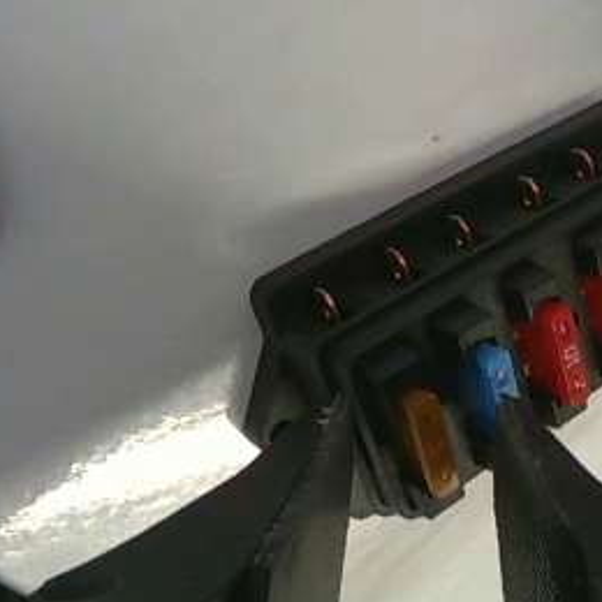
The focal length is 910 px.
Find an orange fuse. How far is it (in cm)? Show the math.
Location: (427, 445)
Edge pixels: (412, 389), (441, 499)
Size in pixels = √((441 − 412)² + (499 − 389)²) = 114 px
Real size ≈ 2.0 cm
Depth = focal length × real size / size in pixels = 910 × 2.0 / 114 = 16.0 cm
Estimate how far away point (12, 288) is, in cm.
14.0
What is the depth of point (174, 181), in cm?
15.1
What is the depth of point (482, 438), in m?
0.157
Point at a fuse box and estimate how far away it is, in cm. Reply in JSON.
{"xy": [468, 258], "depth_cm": 16.5}
